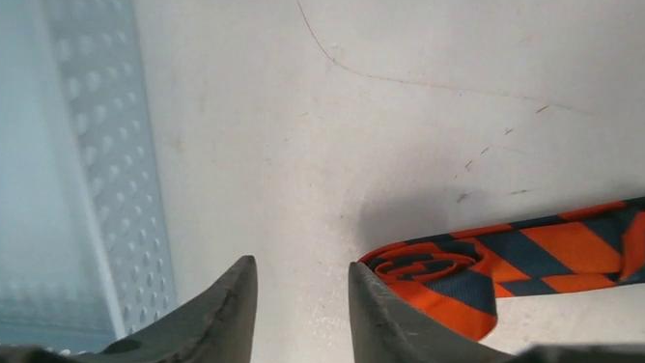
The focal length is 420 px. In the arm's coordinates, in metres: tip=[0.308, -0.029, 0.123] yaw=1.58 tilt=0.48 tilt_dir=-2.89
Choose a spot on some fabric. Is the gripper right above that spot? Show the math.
Fabric: at (633, 241)
Spot straight below the gripper: (322, 175)
Gap right in the picture ≈ 0.174 m
Gap up in the picture ≈ -0.026 m
Picture right, in the arm's axes = (cos(yaw), sin(yaw)) = (cos(1.58), sin(1.58)) = (-0.009, 1.000)
Picture up, in the arm's axes = (-sin(yaw), cos(yaw)) = (-1.000, -0.009)
Move = gap right × picture right + gap up × picture up = 0.174 × (-0.009, 1.000) + (-0.026) × (-1.000, -0.009) = (0.024, 0.174) m
Target = tip + move = (0.308, -0.029) + (0.024, 0.174) = (0.332, 0.145) m
Distance to move = √(0.024² + 0.174²) = 0.176 m
Lined up (within 0.02 m)? 0.176 ≥ 0.02, so no
